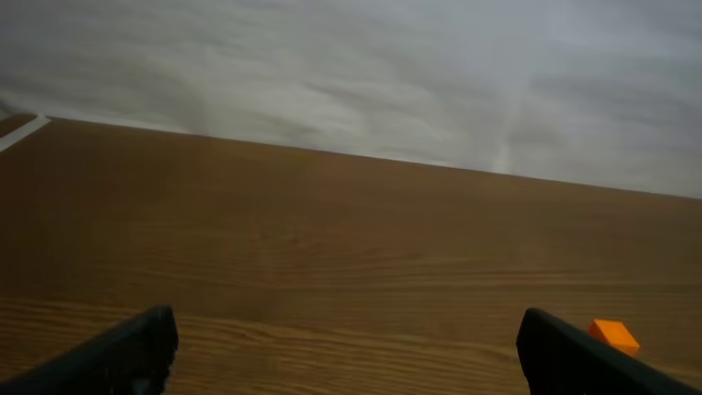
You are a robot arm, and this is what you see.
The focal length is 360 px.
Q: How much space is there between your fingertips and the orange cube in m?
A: 0.324m away.
